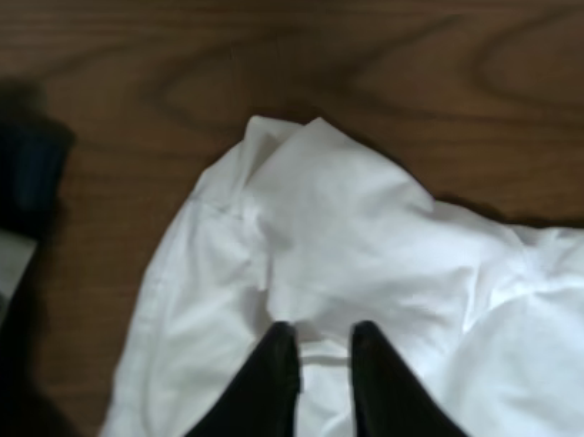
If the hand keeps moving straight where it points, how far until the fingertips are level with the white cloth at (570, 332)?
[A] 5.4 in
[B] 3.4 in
[A] 5.4 in
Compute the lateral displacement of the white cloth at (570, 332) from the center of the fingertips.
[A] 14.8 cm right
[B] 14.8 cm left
[A] 14.8 cm right
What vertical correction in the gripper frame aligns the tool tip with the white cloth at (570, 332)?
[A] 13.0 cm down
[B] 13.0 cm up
[A] 13.0 cm down
